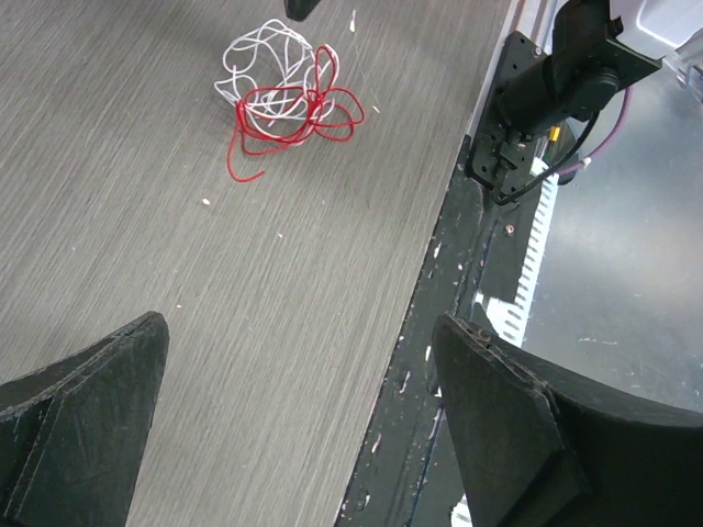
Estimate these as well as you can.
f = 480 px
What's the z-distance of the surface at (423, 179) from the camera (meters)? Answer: ~0.451 m
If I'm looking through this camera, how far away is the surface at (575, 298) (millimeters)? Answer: ~514 mm
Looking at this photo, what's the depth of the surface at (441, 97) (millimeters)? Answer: ~483 mm
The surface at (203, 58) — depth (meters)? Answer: ~0.370 m
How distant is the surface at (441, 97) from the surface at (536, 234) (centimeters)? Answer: ~17.2 cm
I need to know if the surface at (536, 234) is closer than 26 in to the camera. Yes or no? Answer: yes
